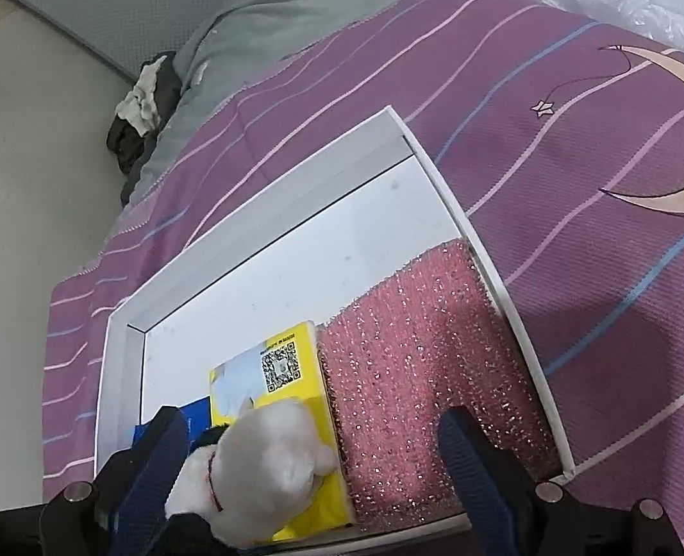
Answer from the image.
(1) Where along the depth axis is point 579,279, counting from the camera?
(A) 13 cm
(B) 6 cm
Solution: A
(2) Need depth of point 291,509 from the camera.
(A) 5 cm
(B) 23 cm
(C) 11 cm
Solution: C
(3) For point 100,273 and point 529,310, which is farther from the camera?
(A) point 529,310
(B) point 100,273
Solution: B
(4) Estimate depth: point 393,320.
(A) 33 cm
(B) 16 cm
Solution: B
(5) Looking at this photo, what's the depth of point 40,24?
(A) 135 cm
(B) 92 cm
(C) 63 cm
Solution: C
(6) What depth does the camera see point 39,42 at?
(A) 29 cm
(B) 62 cm
Solution: B
